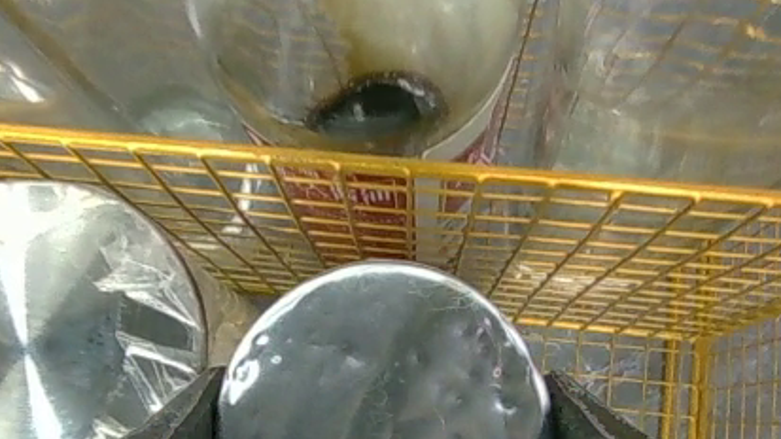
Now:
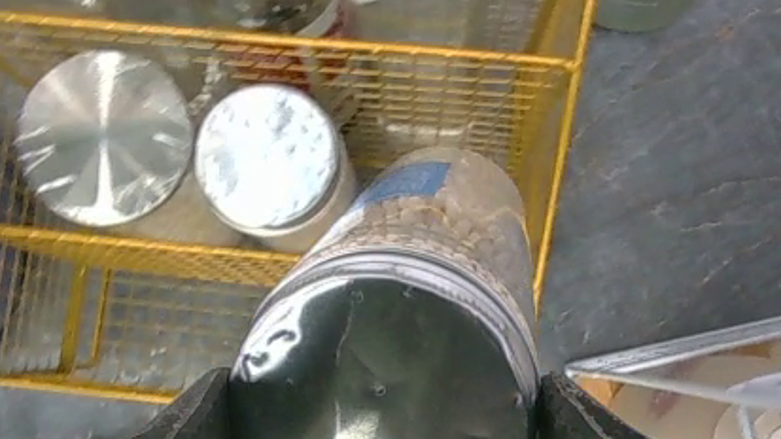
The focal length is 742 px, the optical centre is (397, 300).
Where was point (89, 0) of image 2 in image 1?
[25, 89]
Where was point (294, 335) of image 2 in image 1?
moved
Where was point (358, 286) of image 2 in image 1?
moved
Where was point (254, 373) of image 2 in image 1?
moved
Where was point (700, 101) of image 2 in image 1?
out of view
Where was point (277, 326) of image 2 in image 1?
moved
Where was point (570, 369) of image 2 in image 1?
out of view
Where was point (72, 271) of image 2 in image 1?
out of view
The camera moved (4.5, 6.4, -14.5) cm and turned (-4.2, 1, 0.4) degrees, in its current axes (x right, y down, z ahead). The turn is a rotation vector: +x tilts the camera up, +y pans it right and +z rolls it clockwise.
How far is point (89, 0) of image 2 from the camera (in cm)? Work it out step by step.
In image 1: (25, 89)
Lens distortion: small
Without the rotation = (25, 89) rotated by (4.2, -1, -0.4) degrees = (-2, 29)
Disparity in x = -2 - 89 = -91 px
Pixels from centre = -2 - 397 = -399 px
Depth = (focal length * move right - pixels from centre * move ahead) / disparity = (742 * 4.5 - (-399) * (-14.5)) / (-91) = (3339 - 5785.5) / (-91) = -2446.5 / (-91) = 26.9 cm
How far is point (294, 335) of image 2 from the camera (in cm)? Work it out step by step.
In image 1: it moved, so can't triangulate
Depth ~ 12.9 cm
